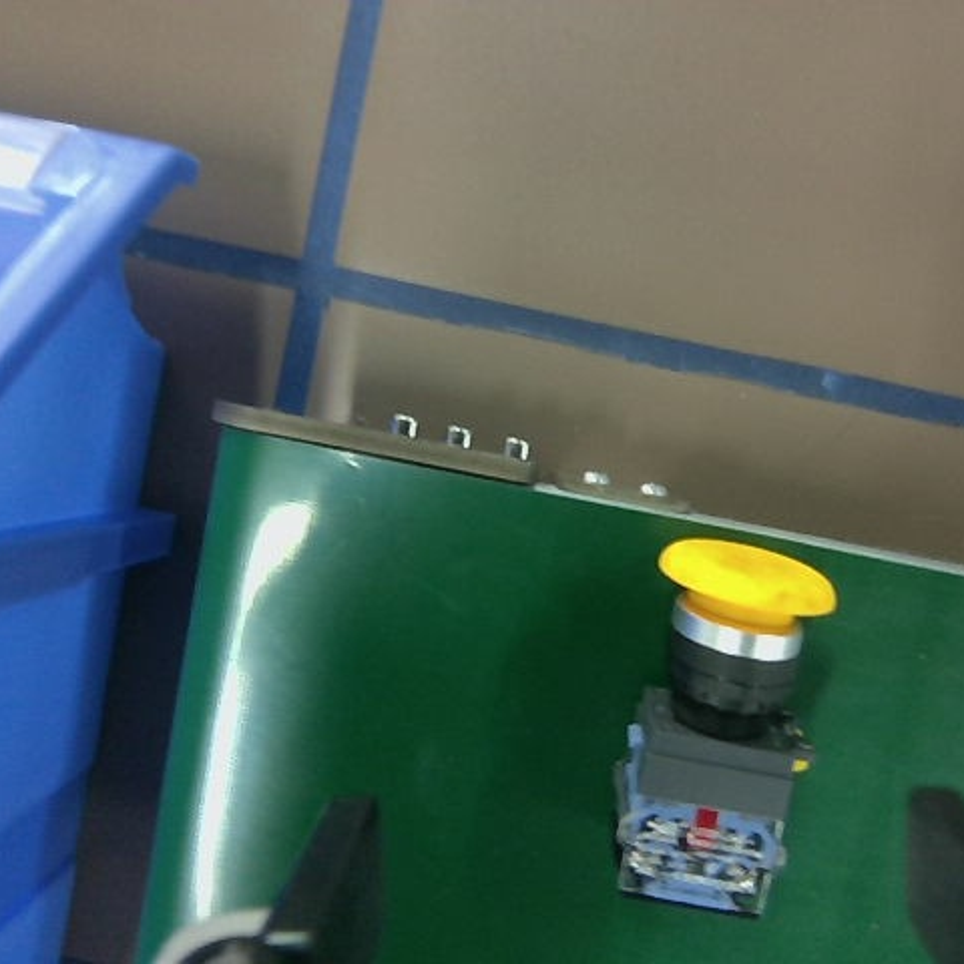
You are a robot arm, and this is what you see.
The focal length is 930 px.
The estimated depth of the glossy green conveyor belt from the camera is 9 inches.
The range from the camera to the rounded yellow cap is 9 inches.
